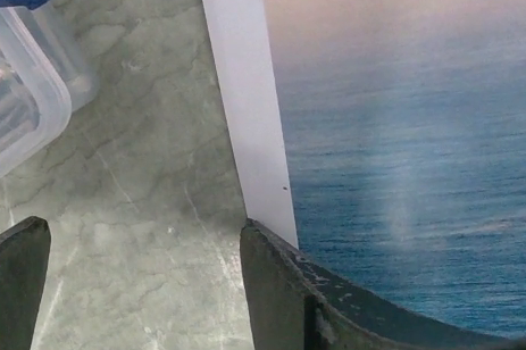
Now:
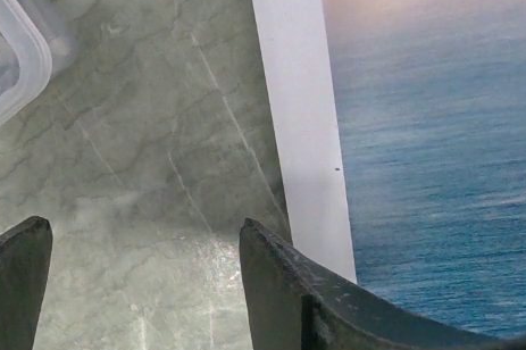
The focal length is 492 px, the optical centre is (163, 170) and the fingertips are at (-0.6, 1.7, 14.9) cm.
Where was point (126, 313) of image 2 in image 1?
[140, 334]
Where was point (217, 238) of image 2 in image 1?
[229, 269]
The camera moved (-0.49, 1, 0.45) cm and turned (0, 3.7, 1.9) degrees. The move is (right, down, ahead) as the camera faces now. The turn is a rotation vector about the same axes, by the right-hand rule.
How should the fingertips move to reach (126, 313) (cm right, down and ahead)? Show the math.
In image 1: (140, 334)
Lens distortion: small
Without the rotation = (140, 334) rotated by (0, -3.7, -1.9) degrees = (114, 336)
Parallax in y = 336 − 313 = 23 px
Pixels from centre = 336 − 170 = 166 px
Depth = (focal length × move down − pixels from centre × move ahead) ÷ parallax = (492 × 1 − 166 × 0.45) ÷ 23 = (492 − 74.7) ÷ 23 = 417.3 ÷ 23 = 18.1 cm
Right of the camera = (x − centre x) × depth ÷ focal length = (126 − 163) × 18.1 ÷ 492 = -1.4 cm
Down from the camera = (y − centre y) × depth ÷ focal length = (313 − 170) × 18.1 ÷ 492 = 5.3 cm
From the fingertips = (right, down, depth) − fingertips = (-1.4, 5.3, 18.1) − (-0.6, 1.7, 14.9) = (-0.8, 3.6, 3.2) cm
Would the fingertips close on that exact spot? no
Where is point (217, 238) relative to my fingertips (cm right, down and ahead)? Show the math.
In image 1: (229, 269)
Lens distortion: small
Without the rotation = (229, 269) rotated by (0, -3.7, -1.9) degrees = (200, 267)
Parallax in y = 267 − 238 = 29 px
Pixels from centre = 267 − 170 = 97 px
Depth = (focal length × move down − pixels from centre × move ahead) ÷ parallax = (492 × 1 − 97 × 0.45) ÷ 29 = (492 − 43.65) ÷ 29 = 448.35 ÷ 29 = 15.5 cm
Right of the camera = (x − centre x) × depth ÷ focal length = (217 − 163) × 15.5 ÷ 492 = 1.7 cm
Down from the camera = (y − centre y) × depth ÷ focal length = (238 − 170) × 15.5 ÷ 492 = 2.1 cm
From the fingertips = (right, down, depth) − fingertips = (1.7, 2.1, 15.5) − (-0.6, 1.7, 14.9) = (2.3, 0.4, 0.6) cm
Would the fingertips close on that exact spot? maybe
